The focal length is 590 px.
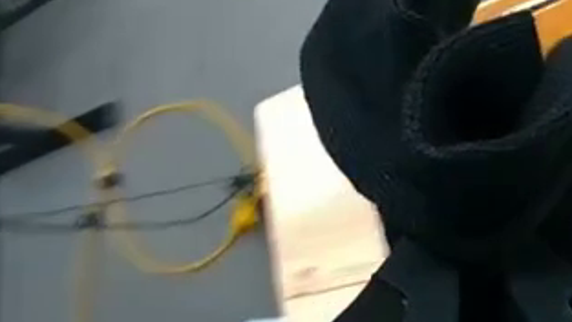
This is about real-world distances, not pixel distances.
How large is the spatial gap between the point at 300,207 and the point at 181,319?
4.449 feet

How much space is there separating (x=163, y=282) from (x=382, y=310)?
1.81 m

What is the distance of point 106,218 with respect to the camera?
80.15 inches

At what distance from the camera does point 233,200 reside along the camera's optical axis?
66.13 inches

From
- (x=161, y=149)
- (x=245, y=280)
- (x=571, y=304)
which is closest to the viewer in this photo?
(x=571, y=304)

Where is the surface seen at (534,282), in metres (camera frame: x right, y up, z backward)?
(0.031, -0.015, -0.070)

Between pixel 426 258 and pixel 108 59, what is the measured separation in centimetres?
222.8

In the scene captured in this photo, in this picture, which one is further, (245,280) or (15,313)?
(15,313)

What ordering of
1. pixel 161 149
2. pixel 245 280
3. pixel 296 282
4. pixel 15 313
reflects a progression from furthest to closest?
pixel 15 313 → pixel 161 149 → pixel 245 280 → pixel 296 282

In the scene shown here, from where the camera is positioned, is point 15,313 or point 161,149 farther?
point 15,313

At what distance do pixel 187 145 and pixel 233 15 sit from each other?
0.41m

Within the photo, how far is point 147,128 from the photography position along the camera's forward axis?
1983 millimetres

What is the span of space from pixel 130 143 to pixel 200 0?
508 mm

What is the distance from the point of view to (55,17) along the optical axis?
247.9 centimetres

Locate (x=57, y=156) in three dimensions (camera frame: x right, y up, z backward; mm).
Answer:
(-789, 20, -2292)

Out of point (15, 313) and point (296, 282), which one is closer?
point (296, 282)

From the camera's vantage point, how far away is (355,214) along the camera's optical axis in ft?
1.46

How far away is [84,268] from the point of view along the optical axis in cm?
207.2

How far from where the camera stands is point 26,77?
8.346ft

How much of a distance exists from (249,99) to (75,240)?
837 millimetres

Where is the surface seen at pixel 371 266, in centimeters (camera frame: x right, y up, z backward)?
(6.3, -7.6, -42.8)

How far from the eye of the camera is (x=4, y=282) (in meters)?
2.38

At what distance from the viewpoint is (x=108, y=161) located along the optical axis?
208.0 cm
